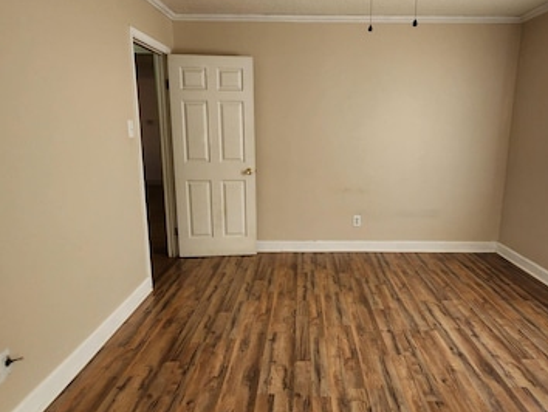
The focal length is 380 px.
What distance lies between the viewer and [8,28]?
5.75ft

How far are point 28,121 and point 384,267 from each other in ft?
10.3

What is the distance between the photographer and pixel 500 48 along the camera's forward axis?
12.4ft

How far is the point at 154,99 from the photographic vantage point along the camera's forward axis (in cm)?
723

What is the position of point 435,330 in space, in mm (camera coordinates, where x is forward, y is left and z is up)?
(2538, -1143, -878)

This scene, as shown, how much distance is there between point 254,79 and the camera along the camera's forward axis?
13.1ft

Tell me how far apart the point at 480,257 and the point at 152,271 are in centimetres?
346

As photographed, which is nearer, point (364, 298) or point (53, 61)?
point (53, 61)

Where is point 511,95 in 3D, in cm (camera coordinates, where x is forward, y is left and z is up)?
(385, -253, 116)

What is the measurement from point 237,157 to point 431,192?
7.10 feet

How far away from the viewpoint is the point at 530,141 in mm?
3532

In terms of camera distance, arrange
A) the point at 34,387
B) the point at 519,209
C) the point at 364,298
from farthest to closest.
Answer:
the point at 519,209 > the point at 364,298 > the point at 34,387

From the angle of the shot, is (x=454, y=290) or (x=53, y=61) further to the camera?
(x=454, y=290)

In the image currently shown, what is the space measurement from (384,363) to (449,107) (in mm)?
2896

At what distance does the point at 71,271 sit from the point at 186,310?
968 millimetres

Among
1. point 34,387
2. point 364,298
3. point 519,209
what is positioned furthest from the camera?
point 519,209

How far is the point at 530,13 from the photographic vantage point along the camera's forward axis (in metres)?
3.51

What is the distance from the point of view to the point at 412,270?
3649mm

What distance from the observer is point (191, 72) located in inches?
150

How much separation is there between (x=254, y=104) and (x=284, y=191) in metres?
0.97

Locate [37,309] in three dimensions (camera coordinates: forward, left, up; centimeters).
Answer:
(193, 116, -51)

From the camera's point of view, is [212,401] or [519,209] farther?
[519,209]

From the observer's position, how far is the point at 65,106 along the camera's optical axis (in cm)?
217
